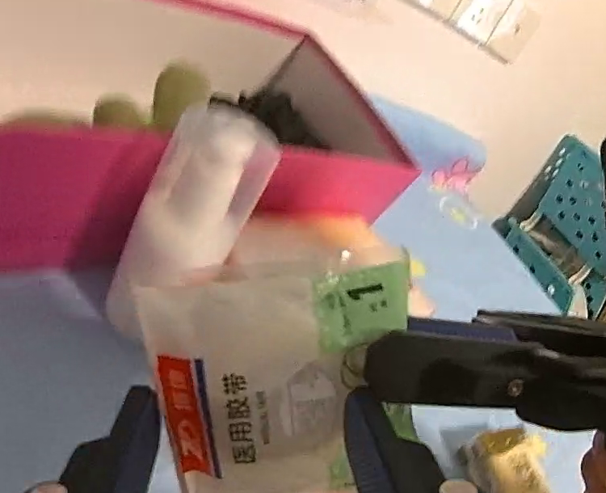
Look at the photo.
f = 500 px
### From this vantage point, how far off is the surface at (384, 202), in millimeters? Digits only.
346

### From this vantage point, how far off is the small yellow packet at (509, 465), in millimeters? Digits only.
273

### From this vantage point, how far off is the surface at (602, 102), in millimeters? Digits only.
836

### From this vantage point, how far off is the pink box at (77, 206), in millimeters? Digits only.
207

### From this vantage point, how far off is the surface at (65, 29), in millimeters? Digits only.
295

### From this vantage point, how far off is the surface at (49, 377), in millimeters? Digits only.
193

